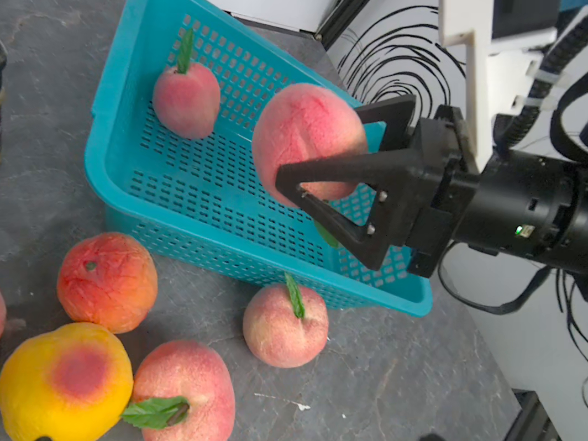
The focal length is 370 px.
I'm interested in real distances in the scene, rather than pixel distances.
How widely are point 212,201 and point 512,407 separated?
1.834 feet

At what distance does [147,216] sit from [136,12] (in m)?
0.19

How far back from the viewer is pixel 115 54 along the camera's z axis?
0.28 meters

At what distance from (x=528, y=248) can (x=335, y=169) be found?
4.70 inches

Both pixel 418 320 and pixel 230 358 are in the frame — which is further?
pixel 418 320

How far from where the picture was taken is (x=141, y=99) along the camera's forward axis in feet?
1.31

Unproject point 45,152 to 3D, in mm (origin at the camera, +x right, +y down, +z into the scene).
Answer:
(-227, -58, 310)

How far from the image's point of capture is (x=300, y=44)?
0.75m

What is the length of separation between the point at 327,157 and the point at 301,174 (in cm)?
1.7

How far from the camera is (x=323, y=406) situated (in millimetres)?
390

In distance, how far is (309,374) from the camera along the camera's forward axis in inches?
15.57

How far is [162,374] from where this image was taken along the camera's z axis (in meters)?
0.24

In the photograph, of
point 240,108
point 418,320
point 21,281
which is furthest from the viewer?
point 418,320

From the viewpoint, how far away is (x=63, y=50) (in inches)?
14.71

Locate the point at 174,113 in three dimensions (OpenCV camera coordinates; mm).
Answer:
(-123, -102, 370)

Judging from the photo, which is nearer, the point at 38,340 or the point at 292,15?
the point at 38,340

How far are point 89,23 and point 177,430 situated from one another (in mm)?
425

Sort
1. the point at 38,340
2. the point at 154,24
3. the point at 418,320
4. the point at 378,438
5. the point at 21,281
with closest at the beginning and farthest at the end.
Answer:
1. the point at 38,340
2. the point at 21,281
3. the point at 154,24
4. the point at 378,438
5. the point at 418,320

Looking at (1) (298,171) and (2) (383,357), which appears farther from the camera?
(2) (383,357)

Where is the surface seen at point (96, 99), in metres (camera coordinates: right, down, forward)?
(-0.139, -0.080, 0.247)

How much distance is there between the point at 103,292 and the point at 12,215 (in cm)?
11.7

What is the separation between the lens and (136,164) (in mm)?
365

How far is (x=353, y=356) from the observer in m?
0.45
